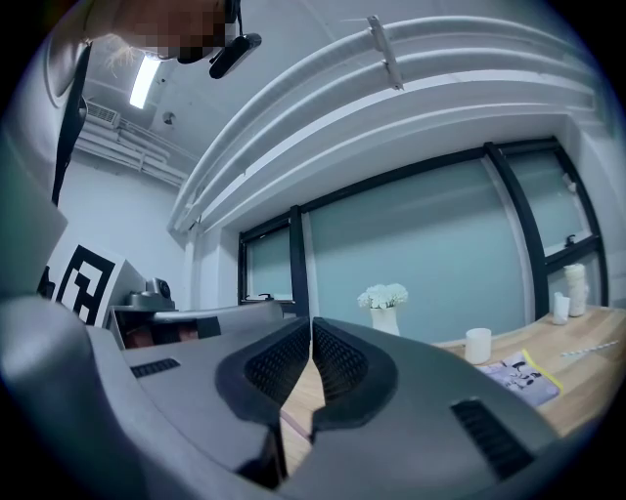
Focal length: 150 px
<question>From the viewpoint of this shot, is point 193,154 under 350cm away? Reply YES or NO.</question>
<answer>YES.</answer>
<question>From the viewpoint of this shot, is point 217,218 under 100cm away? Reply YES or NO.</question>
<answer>NO.</answer>
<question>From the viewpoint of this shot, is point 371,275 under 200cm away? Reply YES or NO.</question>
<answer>YES.</answer>
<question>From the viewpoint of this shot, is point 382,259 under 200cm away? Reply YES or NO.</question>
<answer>YES.</answer>
